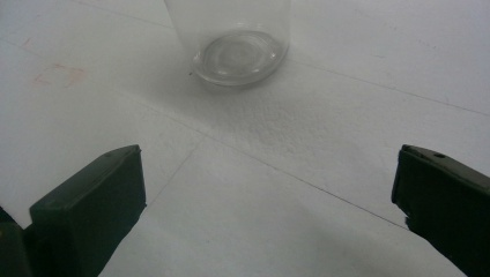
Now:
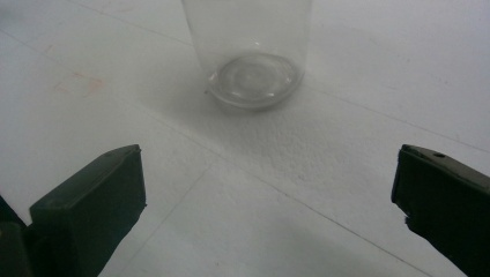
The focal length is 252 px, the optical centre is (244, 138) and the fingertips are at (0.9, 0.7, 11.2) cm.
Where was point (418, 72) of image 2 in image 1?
[406, 39]
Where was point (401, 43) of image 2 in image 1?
[387, 11]
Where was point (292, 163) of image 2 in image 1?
[281, 137]
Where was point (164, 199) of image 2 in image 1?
[152, 181]
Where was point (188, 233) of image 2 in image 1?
[178, 213]
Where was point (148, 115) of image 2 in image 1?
[132, 101]
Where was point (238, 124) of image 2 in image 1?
[224, 102]
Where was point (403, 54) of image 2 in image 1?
[390, 23]
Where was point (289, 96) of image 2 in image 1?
[274, 71]
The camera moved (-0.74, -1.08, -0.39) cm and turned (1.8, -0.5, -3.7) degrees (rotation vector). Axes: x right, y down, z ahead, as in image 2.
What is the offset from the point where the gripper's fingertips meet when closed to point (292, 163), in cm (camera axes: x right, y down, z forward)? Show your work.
In image 1: (281, 137)
Lens distortion: small
Corrected for the turn = (281, 137) rotated by (-1.8, 0.5, 3.7) degrees = (283, 147)
Parallax in y = 147 - 163 = -16 px
Pixels from centre = 147 - 138 = 9 px
Depth = (focal length × move down - pixels from centre × move ahead) / parallax = (252 × (-1.08) - 9 × (-0.39)) / (-16) = (-272.16 - (-3.51)) / (-16) = -268.65 / (-16) = 16.8 cm
Right of the camera = (x - centre x) × depth / focal length = (292 - 244) × 16.8 / 252 = 3.2 cm
Down from the camera = (y - centre y) × depth / focal length = (163 - 138) × 16.8 / 252 = 1.7 cm
From the fingertips = (right, down, depth) - fingertips = (3.2, 1.7, 16.8) - (0.9, 0.7, 11.2) = (2.3, 1.0, 5.6) cm
Would the fingertips close on that exact spot? no
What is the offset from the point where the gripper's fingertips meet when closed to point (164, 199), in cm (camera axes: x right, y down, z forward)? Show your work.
In image 1: (152, 181)
Lens distortion: small
Corrected for the turn = (152, 181) rotated by (-1.8, 0.5, 3.7) degrees = (151, 183)
Parallax in y = 183 - 199 = -16 px
Pixels from centre = 183 - 138 = 45 px
Depth = (focal length × move down - pixels from centre × move ahead) / parallax = (252 × (-1.08) - 45 × (-0.39)) / (-16) = (-272.16 - (-17.55)) / (-16) = -254.61 / (-16) = 15.9 cm
Right of the camera = (x - centre x) × depth / focal length = (164 - 244) × 15.9 / 252 = -5.0 cm
Down from the camera = (y - centre y) × depth / focal length = (199 - 138) × 15.9 / 252 = 3.8 cm
From the fingertips = (right, down, depth) - fingertips = (-5.0, 3.8, 15.9) - (0.9, 0.7, 11.2) = (-5.9, 3.1, 4.7) cm
Would the fingertips close on that exact spot? no
